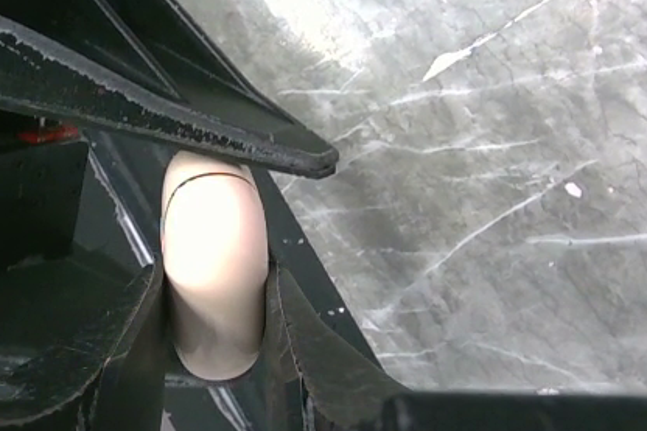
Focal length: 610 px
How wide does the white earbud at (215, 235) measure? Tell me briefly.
0.022 metres wide.
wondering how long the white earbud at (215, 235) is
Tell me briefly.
Somewhere around 0.049 metres.
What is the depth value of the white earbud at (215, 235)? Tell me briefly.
Roughly 0.126 metres from the viewpoint.
